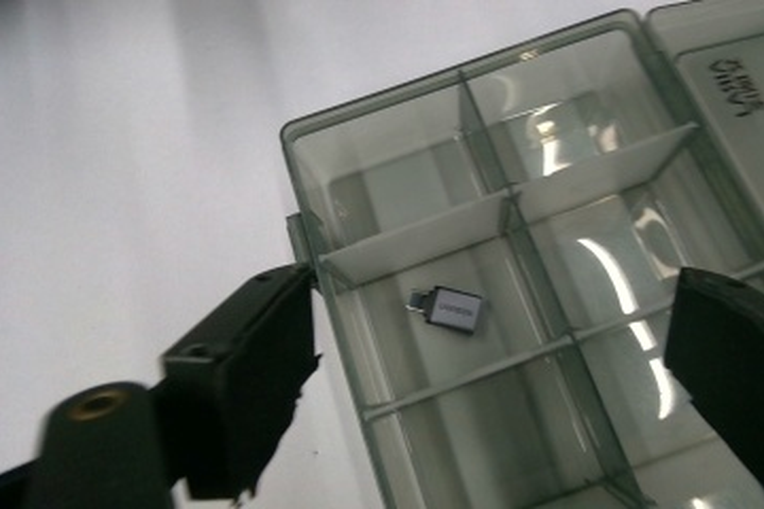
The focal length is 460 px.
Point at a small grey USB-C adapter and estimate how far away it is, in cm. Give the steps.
Position in the image: (446, 306)
Edges: (410, 298), (478, 316)
Apparent size = √((478 - 410)² + (316 - 298)²) = 70 px
True size ≈ 2.7 cm
Distance from the camera = focal length × true size / apparent size = 460 × 2.7 / 70 = 17.7 cm
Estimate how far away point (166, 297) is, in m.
0.186
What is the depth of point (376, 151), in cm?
18.5
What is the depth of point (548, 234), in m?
0.182
